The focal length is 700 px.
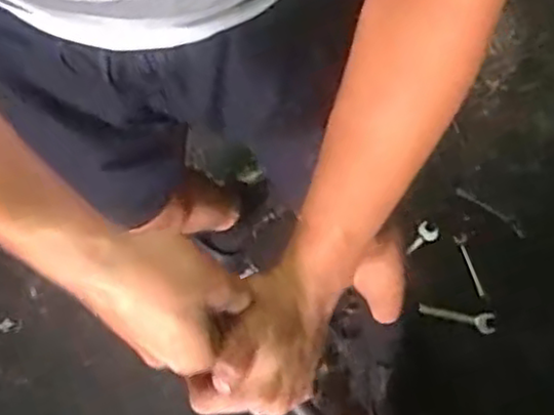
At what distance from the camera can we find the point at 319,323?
473 millimetres

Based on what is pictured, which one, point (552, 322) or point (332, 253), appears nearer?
point (332, 253)

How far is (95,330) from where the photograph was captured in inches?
54.89

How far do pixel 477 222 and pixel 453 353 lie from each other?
27.1 centimetres

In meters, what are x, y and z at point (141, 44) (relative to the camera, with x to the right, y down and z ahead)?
(-0.098, -0.118, 0.518)

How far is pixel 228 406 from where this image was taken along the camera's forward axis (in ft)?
1.496

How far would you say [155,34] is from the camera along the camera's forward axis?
1.650 feet

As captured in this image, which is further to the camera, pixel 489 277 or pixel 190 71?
pixel 489 277

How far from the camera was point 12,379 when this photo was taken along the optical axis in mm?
1401

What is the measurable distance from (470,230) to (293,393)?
3.349 feet

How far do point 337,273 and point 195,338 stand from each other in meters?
0.114

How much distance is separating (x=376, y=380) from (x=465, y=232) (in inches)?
13.93

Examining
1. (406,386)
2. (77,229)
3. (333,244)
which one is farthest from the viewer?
(406,386)

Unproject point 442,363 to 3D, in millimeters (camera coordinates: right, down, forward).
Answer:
(311, 293, 1307)

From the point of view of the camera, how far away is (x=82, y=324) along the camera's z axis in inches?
55.06

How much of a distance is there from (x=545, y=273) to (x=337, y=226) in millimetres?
1030

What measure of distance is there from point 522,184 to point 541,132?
11.7 centimetres

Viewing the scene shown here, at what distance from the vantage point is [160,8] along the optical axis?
468mm

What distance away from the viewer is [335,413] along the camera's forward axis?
1263mm

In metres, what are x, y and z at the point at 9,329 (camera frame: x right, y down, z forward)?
(-0.520, 0.238, 1.416)

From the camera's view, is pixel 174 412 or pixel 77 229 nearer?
pixel 77 229

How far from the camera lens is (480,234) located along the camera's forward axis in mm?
1399

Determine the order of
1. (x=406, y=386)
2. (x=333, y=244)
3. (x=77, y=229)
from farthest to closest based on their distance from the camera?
(x=406, y=386) → (x=333, y=244) → (x=77, y=229)
